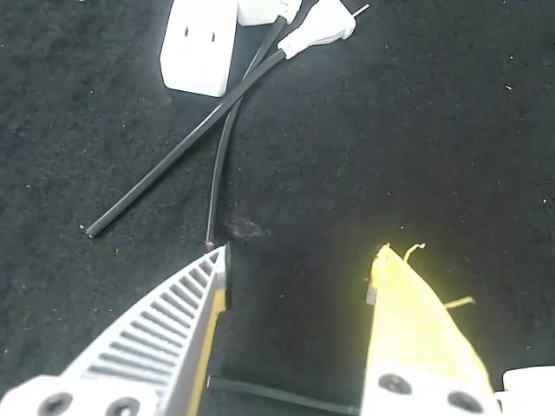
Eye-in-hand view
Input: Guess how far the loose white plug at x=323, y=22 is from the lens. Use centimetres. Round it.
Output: 20 cm
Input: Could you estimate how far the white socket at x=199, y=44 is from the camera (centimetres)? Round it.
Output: 17 cm
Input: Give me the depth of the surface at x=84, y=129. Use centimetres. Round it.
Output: 18 cm
